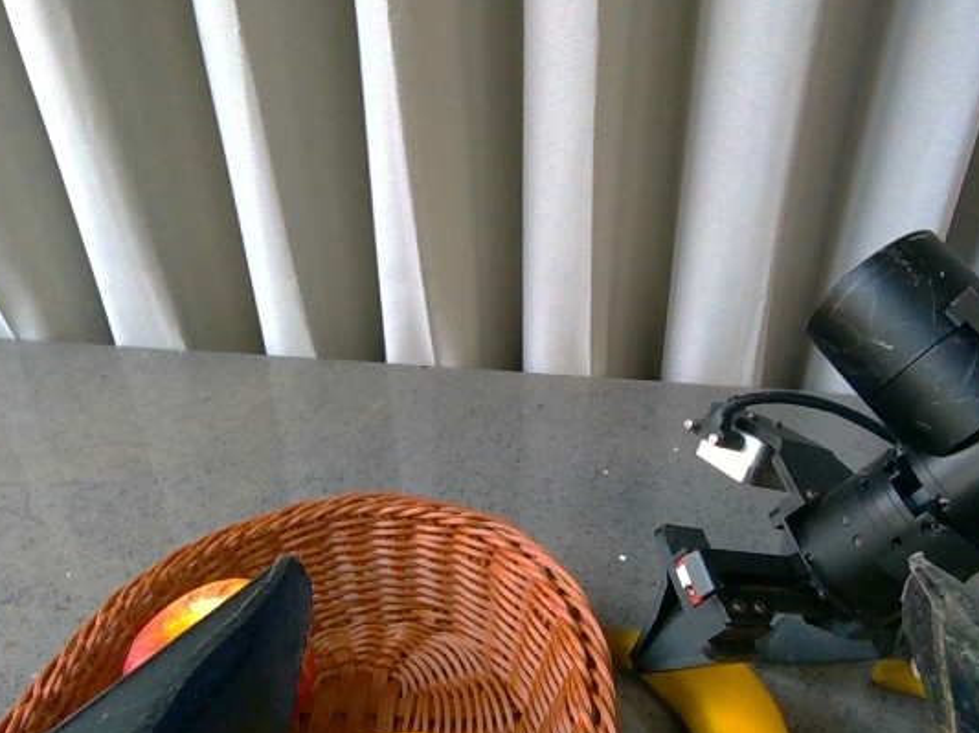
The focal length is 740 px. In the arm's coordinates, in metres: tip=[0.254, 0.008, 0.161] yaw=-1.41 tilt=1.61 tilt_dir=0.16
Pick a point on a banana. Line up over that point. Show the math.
Banana: at (724, 704)
Going straight down, the gripper lands: below the image
Gap right in the image ~ 0.084 m
Gap up in the image ~ 0.155 m
Image right, in the arm's axes = (cos(yaw), sin(yaw)) = (cos(-1.41), sin(-1.41)) = (0.160, -0.987)
Image up, in the arm's axes = (-sin(yaw), cos(yaw)) = (0.987, 0.160)
Move = gap right * image right + gap up * image up = 0.084 * (0.160, -0.987) + 0.155 * (0.987, 0.160) = (0.166, -0.058) m
Goal = tip + move = (0.254, 0.008) + (0.166, -0.058) = (0.420, -0.050) m
Length of the move = sqrt(0.166**2 + (-0.058)**2) = 0.176 m
Already lined up (within 0.02 m)? 0.176 >= 0.02, so no
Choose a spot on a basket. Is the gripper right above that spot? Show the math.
Basket: at (450, 631)
Going straight down, the gripper lands: below the image
Gap right in the image ~ -0.047 m
Gap up in the image ~ 0.216 m
Image right, in the arm's axes = (cos(yaw), sin(yaw)) = (cos(-1.41), sin(-1.41)) = (0.160, -0.987)
Image up, in the arm's axes = (-sin(yaw), cos(yaw)) = (0.987, 0.160)
Move = gap right * image right + gap up * image up = -0.047 * (0.160, -0.987) + 0.216 * (0.987, 0.160) = (0.206, 0.081) m
Goal = tip + move = (0.254, 0.008) + (0.206, 0.081) = (0.460, 0.089) m
Length of the move = sqrt(0.206**2 + 0.081**2) = 0.221 m
Lined up (within 0.02 m)? 0.221 >= 0.02, so no
